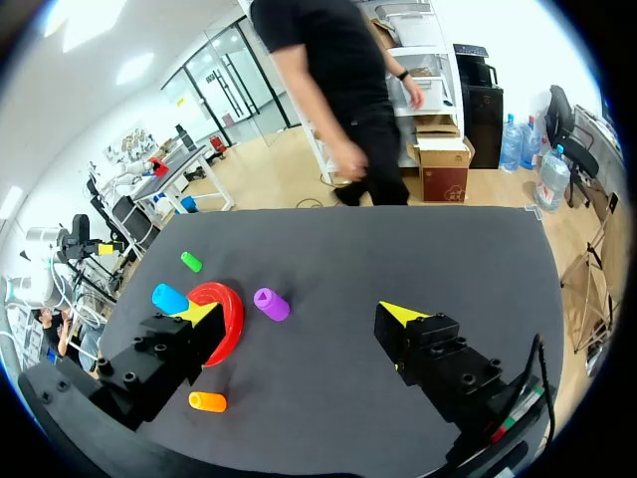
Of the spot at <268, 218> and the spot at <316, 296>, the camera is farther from the spot at <268, 218>.
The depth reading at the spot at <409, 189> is 1.41 m.
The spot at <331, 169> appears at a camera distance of 1.71 m.
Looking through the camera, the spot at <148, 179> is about 2.11 m away.
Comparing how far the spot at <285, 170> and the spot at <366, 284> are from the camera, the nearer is the spot at <366, 284>.
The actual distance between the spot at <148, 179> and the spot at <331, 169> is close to 2.31 m.
